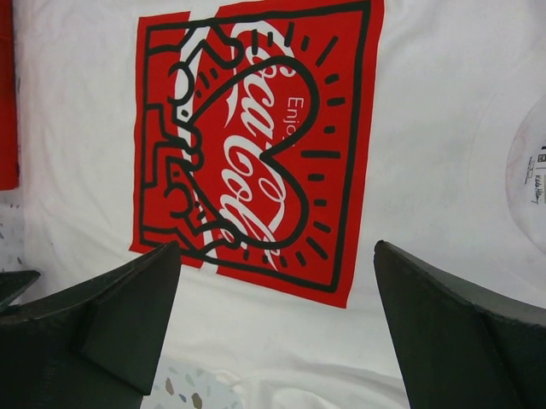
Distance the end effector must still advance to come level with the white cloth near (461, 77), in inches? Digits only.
5.5
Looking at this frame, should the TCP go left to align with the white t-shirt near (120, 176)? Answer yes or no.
yes
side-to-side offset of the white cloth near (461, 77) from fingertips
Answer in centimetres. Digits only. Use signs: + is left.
-12.9
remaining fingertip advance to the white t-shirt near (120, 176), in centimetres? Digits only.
19.5
